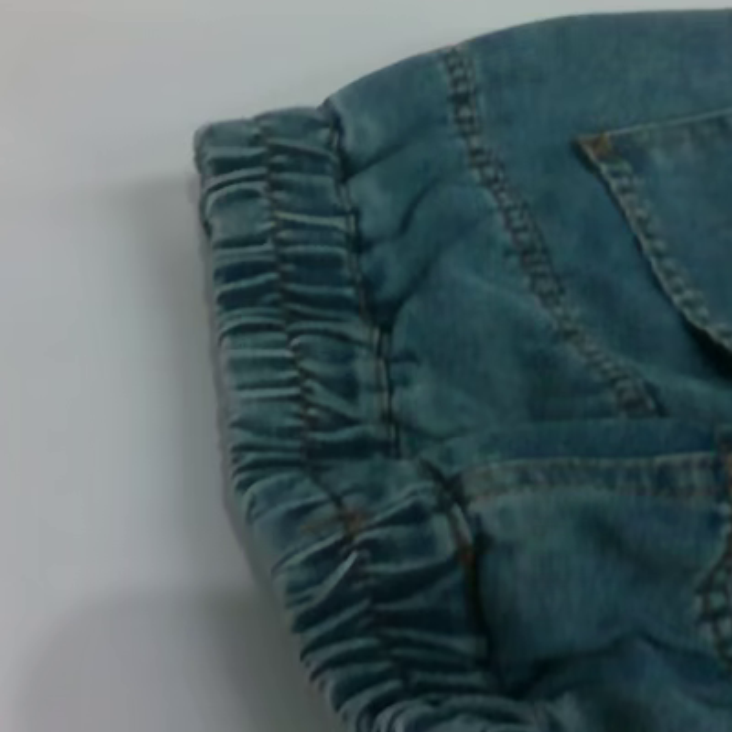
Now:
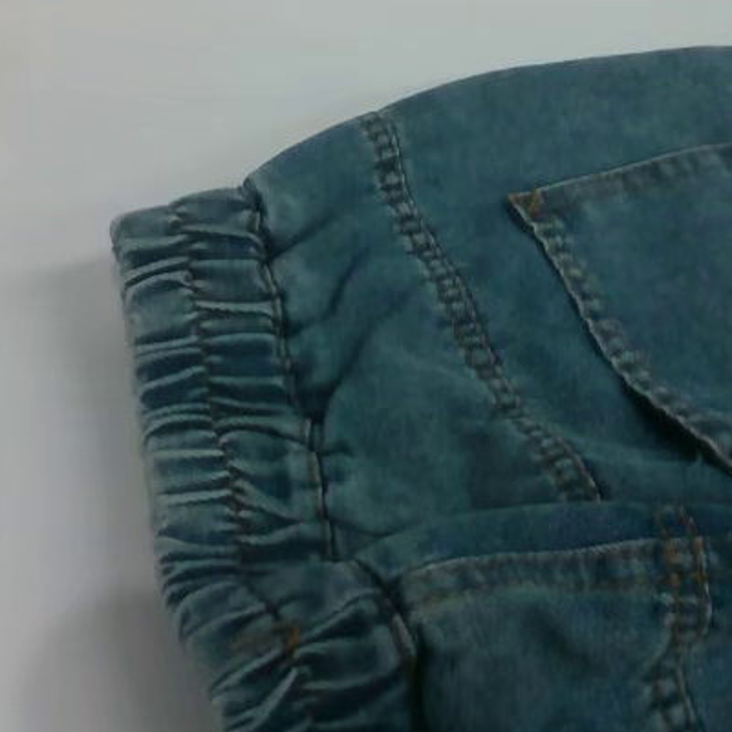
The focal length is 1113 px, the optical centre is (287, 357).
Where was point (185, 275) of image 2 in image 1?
[264, 186]
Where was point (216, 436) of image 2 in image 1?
[288, 338]
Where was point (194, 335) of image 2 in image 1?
[270, 244]
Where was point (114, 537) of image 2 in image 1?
[184, 427]
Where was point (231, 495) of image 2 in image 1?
[300, 393]
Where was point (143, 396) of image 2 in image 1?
[219, 297]
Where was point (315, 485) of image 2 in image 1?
[382, 389]
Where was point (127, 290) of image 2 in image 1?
[207, 197]
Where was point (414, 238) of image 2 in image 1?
[483, 171]
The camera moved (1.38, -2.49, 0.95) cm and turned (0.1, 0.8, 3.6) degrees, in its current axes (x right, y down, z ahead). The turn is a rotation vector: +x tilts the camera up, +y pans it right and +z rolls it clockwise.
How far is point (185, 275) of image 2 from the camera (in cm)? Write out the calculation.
In image 1: (264, 186)
Lens distortion: small
Corrected for the turn = (264, 186) rotated by (-0.1, -0.8, -3.6) degrees = (238, 190)
Disparity in y = 190 - 275 = -85 px
Pixels from centre = 190 - 357 = -167 px
Depth = (focal length × move down - pixels from centre × move ahead) / disparity = (1113 × (-2.49) - (-167) × 0.95) / (-85) = (-2771.37 - (-158.65)) / (-85) = -2612.72 / (-85) = 30.7 cm
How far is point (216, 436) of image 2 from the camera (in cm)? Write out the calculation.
In image 1: (288, 338)
Lens distortion: small
Corrected for the turn = (288, 338) rotated by (-0.1, -0.8, -3.6) degrees = (271, 340)
Disparity in y = 340 - 436 = -96 px
Pixels from centre = 340 - 357 = -17 px
Depth = (focal length × move down - pixels from centre × move ahead) / disparity = (1113 × (-2.49) - (-17) × 0.95) / (-96) = (-2771.37 - (-16.15)) / (-96) = -2755.22 / (-96) = 28.7 cm
